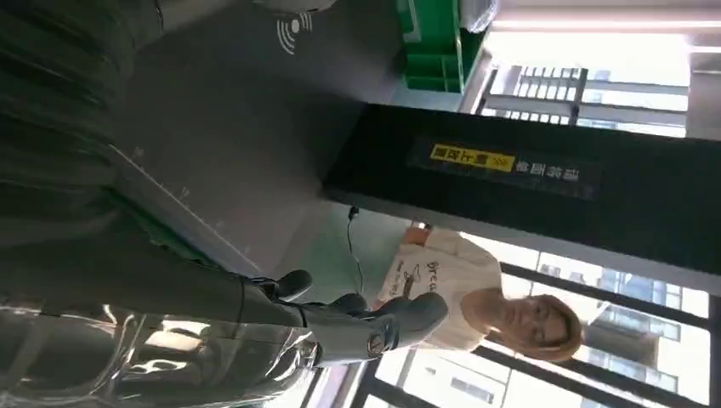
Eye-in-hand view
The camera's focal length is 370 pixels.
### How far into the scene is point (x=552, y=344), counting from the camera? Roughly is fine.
Roughly 0.94 m.

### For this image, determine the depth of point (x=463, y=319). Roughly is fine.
Roughly 1.12 m.

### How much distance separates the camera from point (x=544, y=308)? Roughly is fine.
Roughly 0.98 m.

